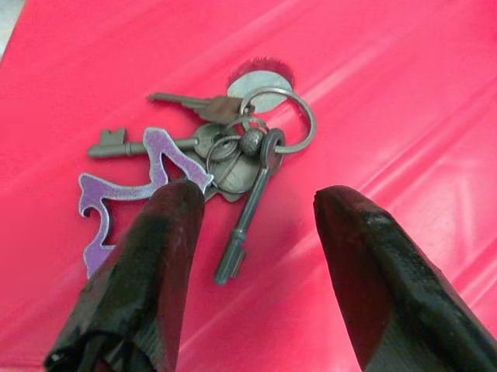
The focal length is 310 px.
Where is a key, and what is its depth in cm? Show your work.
Location: (272, 160)
Opposite edges: (225, 284), (280, 129)
Size in the image = √((280 - 225)² + (284 - 129)²) = 164 px
Actual size ≈ 6.2 cm
Depth = focal length · actual size / size in the image = 310 · 6.2 / 164 = 11.7 cm
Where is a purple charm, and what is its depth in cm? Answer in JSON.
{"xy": [97, 189], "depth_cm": 12.4}
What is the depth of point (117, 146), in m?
0.130
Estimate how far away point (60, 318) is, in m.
0.115
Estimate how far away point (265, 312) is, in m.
0.114
